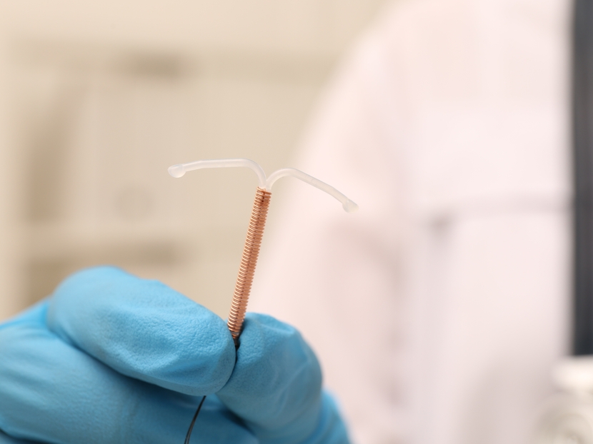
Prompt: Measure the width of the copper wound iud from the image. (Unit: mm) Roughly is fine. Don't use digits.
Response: Thirty millimetres

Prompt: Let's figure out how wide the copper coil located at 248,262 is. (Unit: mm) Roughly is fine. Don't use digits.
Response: Two millimetres

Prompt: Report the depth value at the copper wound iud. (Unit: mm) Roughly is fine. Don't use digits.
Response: One hundred fifty-five millimetres

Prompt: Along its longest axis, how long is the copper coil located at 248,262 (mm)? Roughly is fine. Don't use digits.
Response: Twenty-five millimetres

